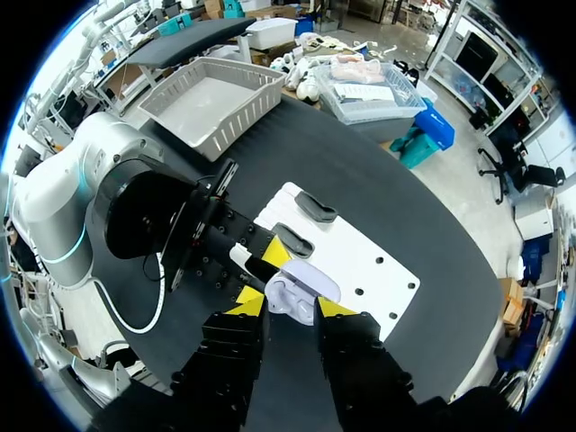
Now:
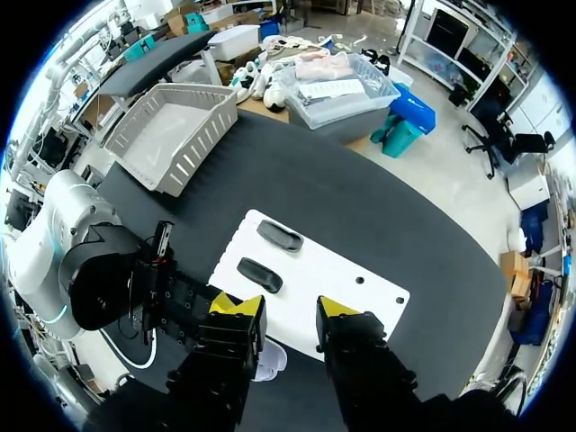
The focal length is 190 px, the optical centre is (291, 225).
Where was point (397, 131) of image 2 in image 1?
[415, 144]
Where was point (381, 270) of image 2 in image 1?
[398, 255]
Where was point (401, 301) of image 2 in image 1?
[412, 286]
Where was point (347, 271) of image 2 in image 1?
[369, 250]
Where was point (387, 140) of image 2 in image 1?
[405, 151]
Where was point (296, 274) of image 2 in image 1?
[325, 245]
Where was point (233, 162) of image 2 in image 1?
[273, 138]
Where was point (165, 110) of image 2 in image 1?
[204, 83]
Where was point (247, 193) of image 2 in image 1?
[285, 168]
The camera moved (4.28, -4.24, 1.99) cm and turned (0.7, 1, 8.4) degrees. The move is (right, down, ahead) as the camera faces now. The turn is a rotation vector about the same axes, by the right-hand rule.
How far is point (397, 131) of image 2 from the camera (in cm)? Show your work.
Same point in image 1: (415, 144)
Lens distortion: too large to triangulate
Depth ~ 96.1 cm
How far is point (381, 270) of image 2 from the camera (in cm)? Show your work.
Same point in image 1: (398, 255)
Lens distortion: too large to triangulate
Depth ~ 27.3 cm
